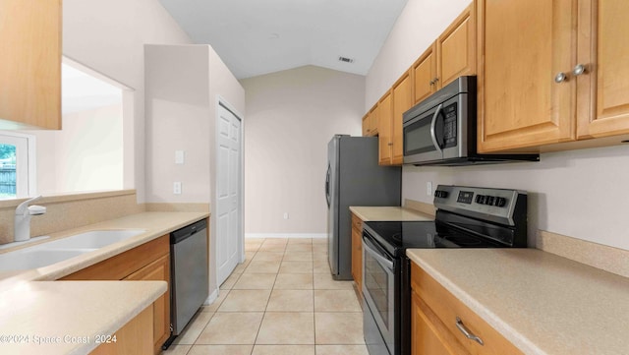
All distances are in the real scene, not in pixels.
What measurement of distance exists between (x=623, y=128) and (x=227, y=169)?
10.1 feet

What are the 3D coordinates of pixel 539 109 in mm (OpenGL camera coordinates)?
(770, 233, -923)

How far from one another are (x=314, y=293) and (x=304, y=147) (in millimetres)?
2966

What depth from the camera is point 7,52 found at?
983mm

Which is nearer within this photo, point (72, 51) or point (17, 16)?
point (17, 16)

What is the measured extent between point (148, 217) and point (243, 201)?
5.48 feet

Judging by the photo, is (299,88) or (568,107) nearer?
(568,107)

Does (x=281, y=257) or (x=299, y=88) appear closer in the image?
(x=281, y=257)

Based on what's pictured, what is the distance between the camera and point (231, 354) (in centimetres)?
186

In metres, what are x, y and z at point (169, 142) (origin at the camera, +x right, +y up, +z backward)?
(-1.39, 0.34, -2.58)

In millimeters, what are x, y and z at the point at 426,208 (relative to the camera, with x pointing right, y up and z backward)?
(1010, -285, -2438)

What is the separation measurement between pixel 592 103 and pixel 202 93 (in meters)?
2.63

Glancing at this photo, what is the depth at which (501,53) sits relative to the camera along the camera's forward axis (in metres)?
1.10

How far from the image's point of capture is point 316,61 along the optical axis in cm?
496

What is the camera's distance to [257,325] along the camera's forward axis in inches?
87.0

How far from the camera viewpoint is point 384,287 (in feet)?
4.75

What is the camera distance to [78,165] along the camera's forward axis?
4066 millimetres

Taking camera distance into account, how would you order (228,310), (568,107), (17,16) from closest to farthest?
(568,107) → (17,16) → (228,310)

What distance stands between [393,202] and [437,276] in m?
2.16

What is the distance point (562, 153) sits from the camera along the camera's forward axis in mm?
1126

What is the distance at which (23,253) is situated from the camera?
131cm

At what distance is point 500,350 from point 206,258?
2323 millimetres

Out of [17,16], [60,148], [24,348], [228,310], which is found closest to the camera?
[24,348]
